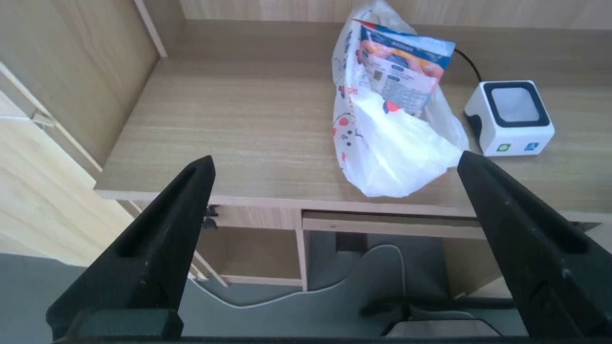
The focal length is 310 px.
How far is point (221, 207) away from point (80, 304), in millimetres? A rough figure will do.
442 millimeters
What's the depth of point (554, 313) in this frame, in millimetres? A rough figure will do.
79 millimeters
Please tell me whether point (80, 304) or point (409, 246) is farther from the camera.
point (409, 246)
distance camera point (350, 23)
In millimetres, please. A rough figure will do.
511 millimeters
I'm trying to tell which is farther from the camera, point (19, 49) or point (213, 329).
point (213, 329)
In the actual world, point (350, 23) is how far from point (409, 246), in millimetres? A rough figure will do.
830 millimeters
How far is point (221, 207) from me, looking through this camera, in millimetres? A rough figure will do.
505 millimeters
